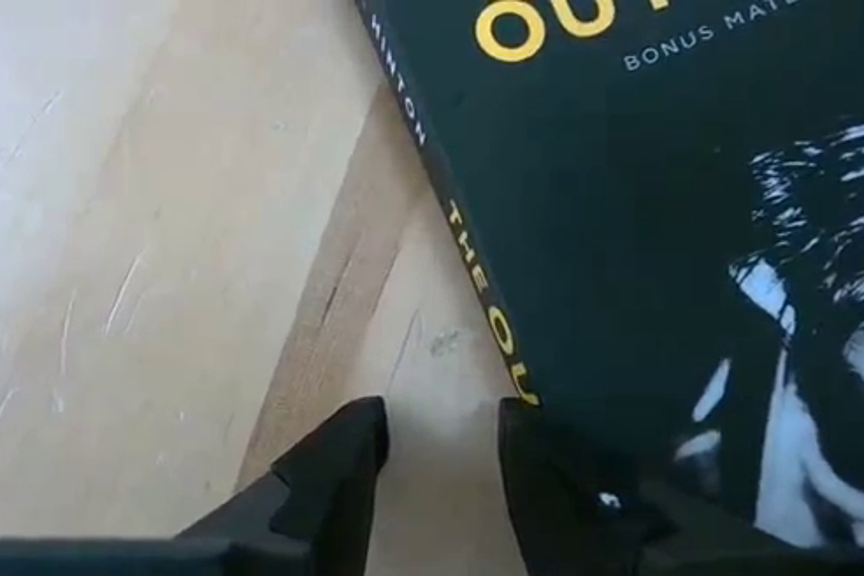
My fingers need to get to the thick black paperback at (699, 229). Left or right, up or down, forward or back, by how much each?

right: 0.043 meters, up: 0.037 meters and back: 0.001 meters

